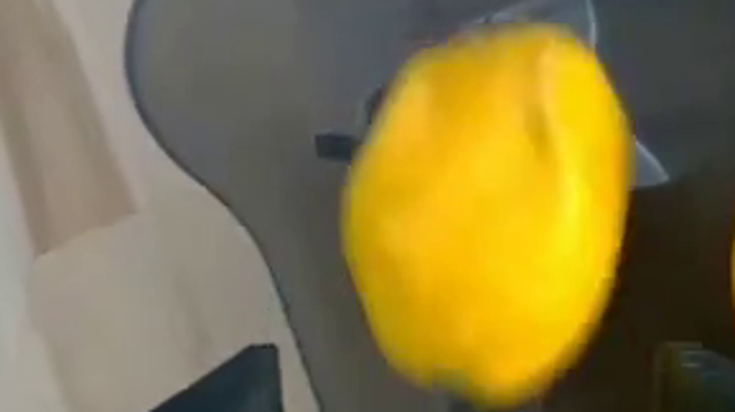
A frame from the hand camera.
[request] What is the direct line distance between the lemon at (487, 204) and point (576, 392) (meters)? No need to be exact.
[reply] Approximately 0.07 m.
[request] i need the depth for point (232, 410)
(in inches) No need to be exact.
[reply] About 3 in.
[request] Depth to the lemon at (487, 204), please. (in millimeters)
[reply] Its depth is about 126 mm.
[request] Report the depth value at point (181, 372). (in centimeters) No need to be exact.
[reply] Depth: 20 cm.
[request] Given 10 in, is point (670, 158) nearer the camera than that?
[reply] yes
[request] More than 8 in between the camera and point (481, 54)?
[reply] no
